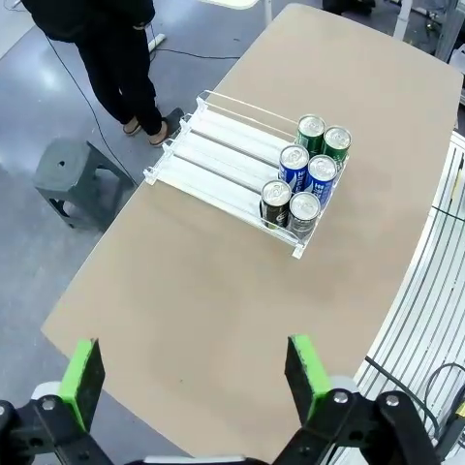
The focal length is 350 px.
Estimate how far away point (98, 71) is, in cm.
142.8
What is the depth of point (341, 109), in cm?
75.5
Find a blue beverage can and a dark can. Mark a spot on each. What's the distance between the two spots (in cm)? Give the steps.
Blue beverage can: pixel (294, 157), depth ≈ 58.0 cm
Dark can: pixel (276, 193), depth ≈ 58.3 cm
Gap in the image plane ≈ 7.1 cm
Depth gap = 58.3 - 58.0 = 0.3 cm
Straight-line distance = √(gap in the image plane² + depth gap²) = √(7.1² + 0.3²) = 7.1 cm
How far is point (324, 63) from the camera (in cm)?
81.2
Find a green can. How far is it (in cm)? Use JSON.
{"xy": [311, 126], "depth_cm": 59.5}
